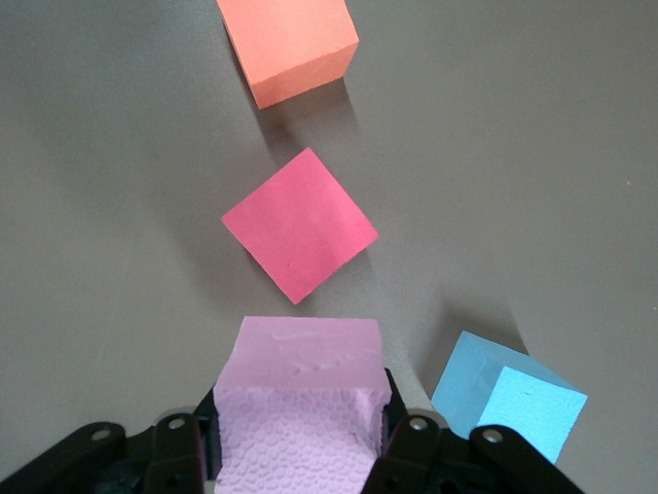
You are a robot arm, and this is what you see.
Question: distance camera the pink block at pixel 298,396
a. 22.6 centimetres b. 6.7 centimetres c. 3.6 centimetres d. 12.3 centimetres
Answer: d. 12.3 centimetres

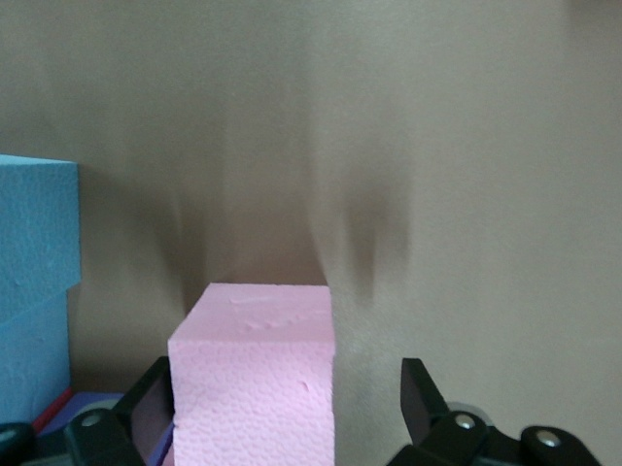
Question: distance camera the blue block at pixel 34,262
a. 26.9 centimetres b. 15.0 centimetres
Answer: b. 15.0 centimetres

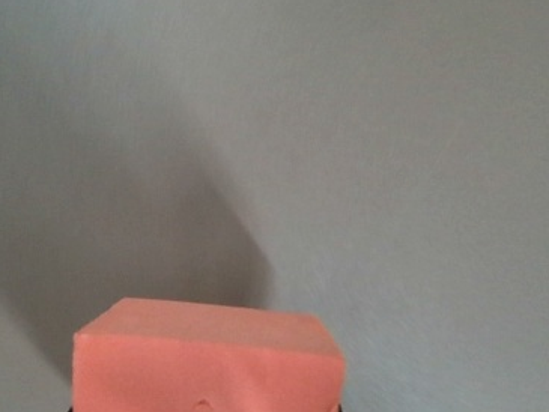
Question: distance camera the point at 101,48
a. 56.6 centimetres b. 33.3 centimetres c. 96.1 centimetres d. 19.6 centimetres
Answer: d. 19.6 centimetres

